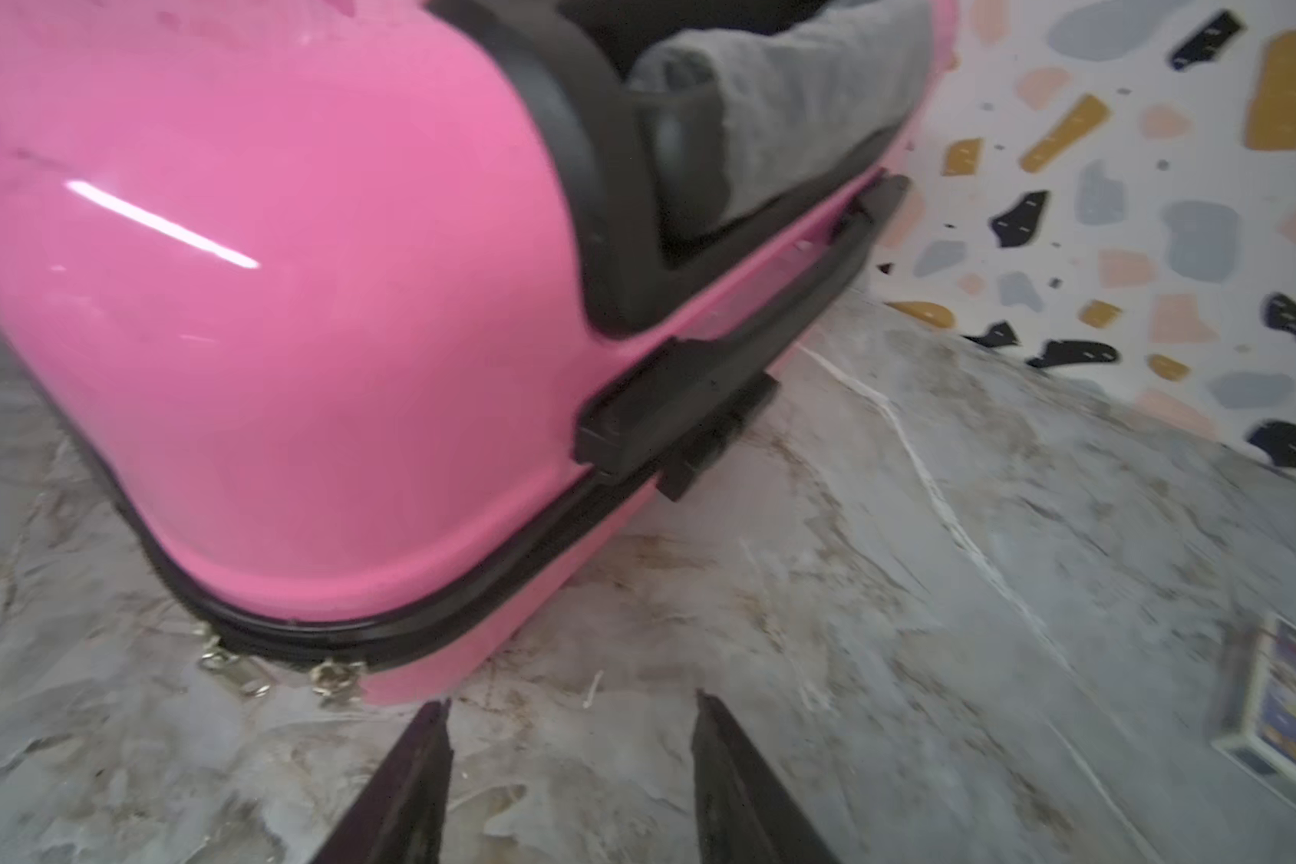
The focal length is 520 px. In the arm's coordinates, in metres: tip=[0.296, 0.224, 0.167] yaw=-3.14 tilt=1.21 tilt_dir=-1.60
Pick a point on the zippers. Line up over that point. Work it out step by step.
Zippers: pixel (292, 640)
Going straight down, the gripper lands at: (545, 844)
Error right in the picture ≈ -0.072 m
Error up in the picture ≈ 0.026 m
Picture right, in the arm's axes = (cos(yaw), sin(yaw)) = (cos(-3.14), sin(-3.14)) = (-1.000, -0.002)
Picture up, in the arm's axes = (-sin(yaw), cos(yaw)) = (0.002, -1.000)
Move = error right * picture right + error up * picture up = -0.072 * (-1.000, -0.002) + 0.026 * (0.002, -1.000) = (0.072, -0.026) m
Target = tip + move = (0.296, 0.224) + (0.072, -0.026) = (0.368, 0.198) m
Distance to move = sqrt(0.072^2 + (-0.026)^2) = 0.077 m
Lined up before moving (within 0.02 m)? 0.077 >= 0.02, so no
